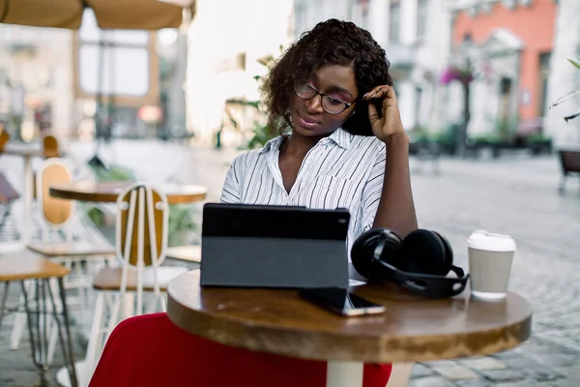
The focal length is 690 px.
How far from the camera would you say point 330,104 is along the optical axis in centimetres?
178

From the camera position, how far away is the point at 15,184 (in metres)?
11.8

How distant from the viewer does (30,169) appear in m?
5.71

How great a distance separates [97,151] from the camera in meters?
8.65

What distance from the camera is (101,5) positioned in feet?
17.3

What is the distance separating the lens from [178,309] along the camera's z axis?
1195 millimetres

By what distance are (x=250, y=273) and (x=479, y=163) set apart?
58.3 feet

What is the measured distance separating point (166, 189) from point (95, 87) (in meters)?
7.75

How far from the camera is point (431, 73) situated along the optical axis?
21.7 metres

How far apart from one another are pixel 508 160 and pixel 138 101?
10605 mm

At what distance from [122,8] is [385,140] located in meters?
3.97

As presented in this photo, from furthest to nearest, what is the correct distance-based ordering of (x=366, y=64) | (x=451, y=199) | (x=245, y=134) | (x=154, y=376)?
(x=451, y=199)
(x=245, y=134)
(x=366, y=64)
(x=154, y=376)

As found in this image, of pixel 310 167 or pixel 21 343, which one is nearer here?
pixel 310 167

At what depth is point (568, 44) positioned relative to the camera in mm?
18500

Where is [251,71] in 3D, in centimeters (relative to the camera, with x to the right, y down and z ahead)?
(-24, -76, 430)

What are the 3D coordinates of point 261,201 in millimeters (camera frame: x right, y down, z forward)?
(-76, 22, 1850)

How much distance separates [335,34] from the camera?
1.84m

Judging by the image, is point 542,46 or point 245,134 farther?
point 542,46

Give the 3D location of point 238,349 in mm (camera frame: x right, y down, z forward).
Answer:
(-110, 331, 1465)

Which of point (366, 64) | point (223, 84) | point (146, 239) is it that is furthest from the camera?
point (223, 84)

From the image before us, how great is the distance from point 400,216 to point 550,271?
14.1 feet

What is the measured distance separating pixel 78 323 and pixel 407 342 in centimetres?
337

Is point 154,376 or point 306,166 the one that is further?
point 306,166
